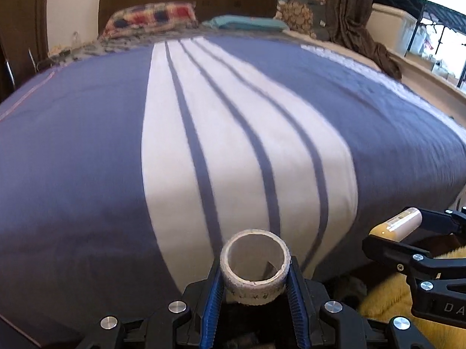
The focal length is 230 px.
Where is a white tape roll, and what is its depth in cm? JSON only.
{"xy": [254, 259], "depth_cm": 12.1}
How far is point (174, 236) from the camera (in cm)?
17.5
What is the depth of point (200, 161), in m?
0.181
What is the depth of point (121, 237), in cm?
16.0
